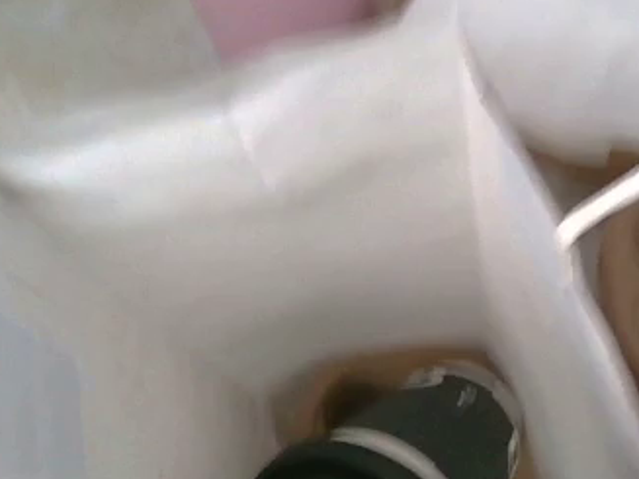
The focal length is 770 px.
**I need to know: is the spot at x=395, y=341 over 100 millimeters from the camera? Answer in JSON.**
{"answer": true}

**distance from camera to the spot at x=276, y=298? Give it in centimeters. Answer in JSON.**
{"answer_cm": 28.4}

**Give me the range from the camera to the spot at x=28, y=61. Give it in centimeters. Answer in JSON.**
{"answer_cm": 55.8}

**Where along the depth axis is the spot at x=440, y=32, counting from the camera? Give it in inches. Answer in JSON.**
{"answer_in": 6.7}

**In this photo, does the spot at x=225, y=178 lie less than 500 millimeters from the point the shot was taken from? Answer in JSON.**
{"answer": true}

